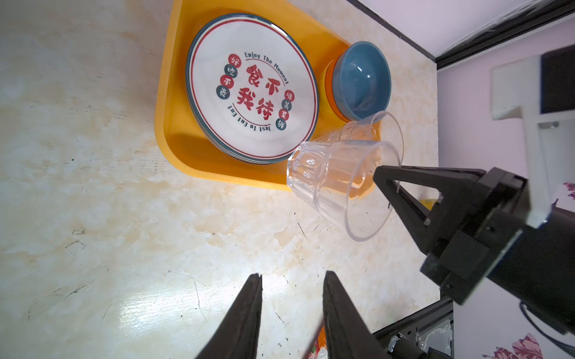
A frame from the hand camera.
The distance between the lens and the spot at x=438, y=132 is 705 millimeters.
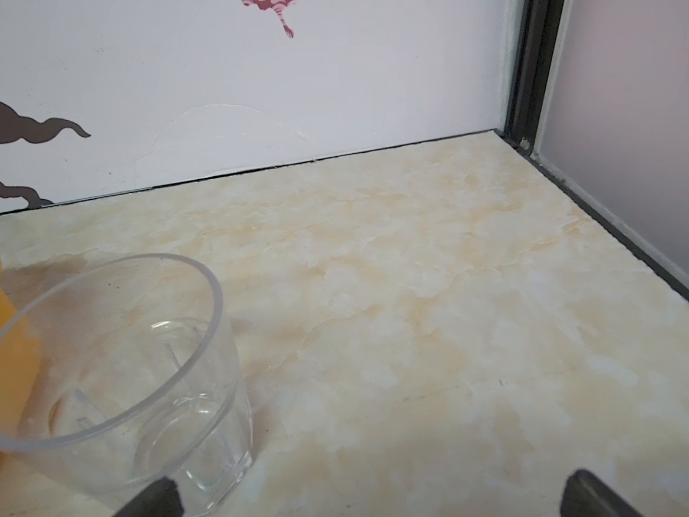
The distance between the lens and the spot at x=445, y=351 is 228 millimeters.
